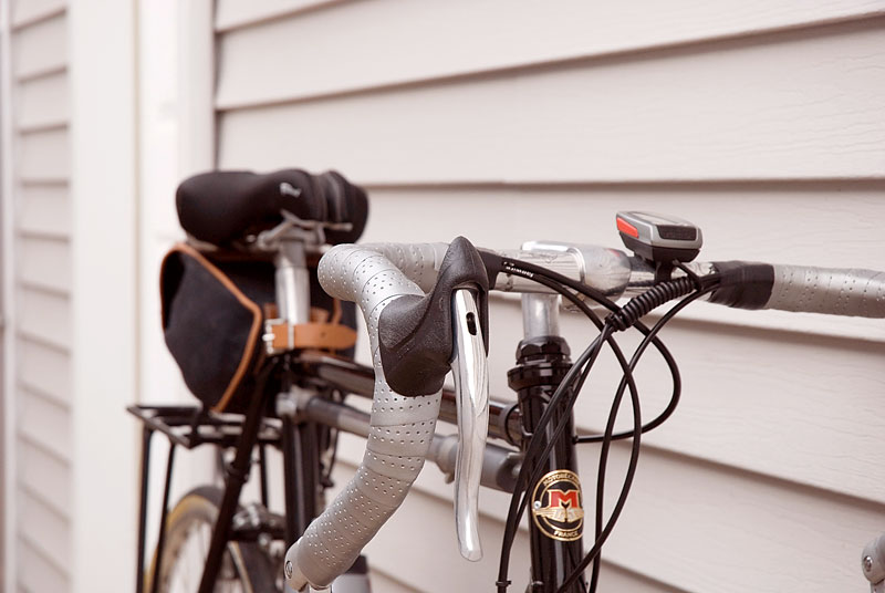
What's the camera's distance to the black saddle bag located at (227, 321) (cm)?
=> 123.2 cm
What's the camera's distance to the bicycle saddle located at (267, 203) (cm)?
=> 119.6 cm
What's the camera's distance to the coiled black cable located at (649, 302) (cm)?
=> 84.4 cm
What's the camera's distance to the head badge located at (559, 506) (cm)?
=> 87.9 cm
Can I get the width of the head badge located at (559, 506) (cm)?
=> 2.9 cm
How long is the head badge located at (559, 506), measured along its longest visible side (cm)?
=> 4.1 cm
